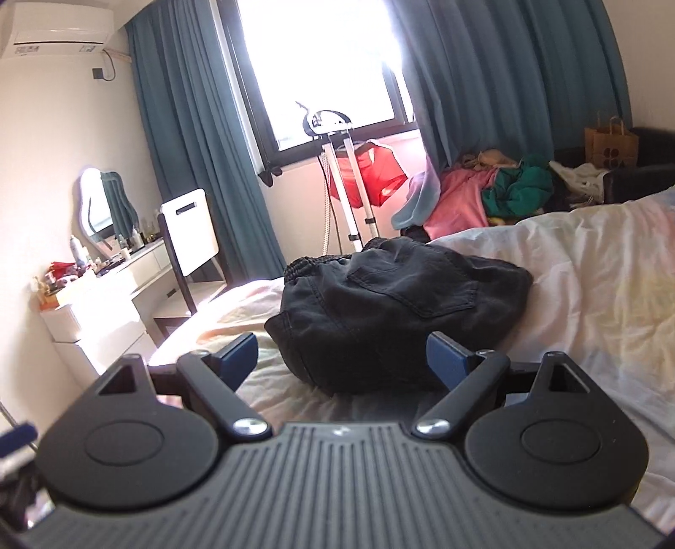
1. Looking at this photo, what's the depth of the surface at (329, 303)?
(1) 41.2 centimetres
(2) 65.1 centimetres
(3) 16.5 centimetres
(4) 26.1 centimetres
(1) 41.2 centimetres
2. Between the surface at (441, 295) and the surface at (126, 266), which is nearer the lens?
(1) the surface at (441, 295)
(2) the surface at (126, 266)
(1) the surface at (441, 295)
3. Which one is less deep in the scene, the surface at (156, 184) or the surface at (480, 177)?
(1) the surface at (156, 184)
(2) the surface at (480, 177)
(2) the surface at (480, 177)
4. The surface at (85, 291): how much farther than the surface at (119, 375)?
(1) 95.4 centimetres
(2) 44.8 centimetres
(1) 95.4 centimetres
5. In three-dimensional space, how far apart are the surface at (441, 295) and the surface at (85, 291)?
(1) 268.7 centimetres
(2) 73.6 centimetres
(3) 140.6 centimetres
(3) 140.6 centimetres
